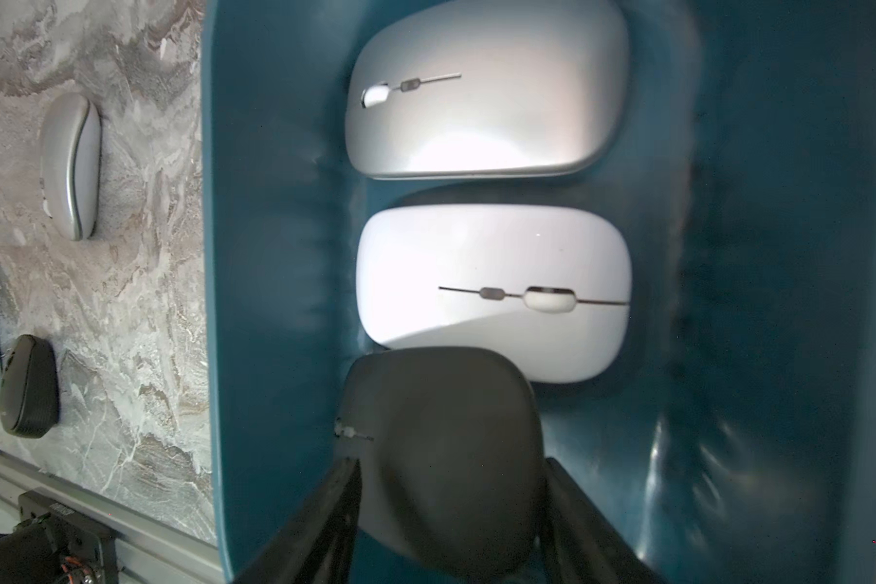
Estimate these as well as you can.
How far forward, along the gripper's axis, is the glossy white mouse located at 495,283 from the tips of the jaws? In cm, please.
3.7 cm
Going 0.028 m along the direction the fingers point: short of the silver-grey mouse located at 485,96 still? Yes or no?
Yes
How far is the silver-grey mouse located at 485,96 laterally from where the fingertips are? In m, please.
Right by 0.011 m
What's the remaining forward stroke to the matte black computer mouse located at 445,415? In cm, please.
0.6 cm
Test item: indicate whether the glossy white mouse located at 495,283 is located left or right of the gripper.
Right
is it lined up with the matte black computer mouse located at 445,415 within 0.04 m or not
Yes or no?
Yes
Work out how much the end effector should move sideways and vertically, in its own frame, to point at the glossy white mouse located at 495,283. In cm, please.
Right by 1.5 cm; up by 4.0 cm
